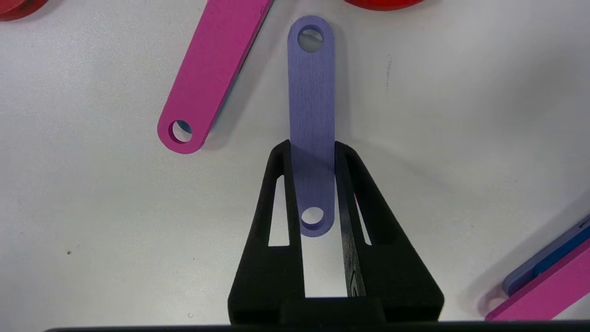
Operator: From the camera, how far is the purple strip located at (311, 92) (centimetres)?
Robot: 11 centimeters
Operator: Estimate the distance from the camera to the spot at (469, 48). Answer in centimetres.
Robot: 12 centimeters
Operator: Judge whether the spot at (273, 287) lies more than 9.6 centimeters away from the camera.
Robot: no
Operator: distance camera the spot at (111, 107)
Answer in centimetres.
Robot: 13 centimeters
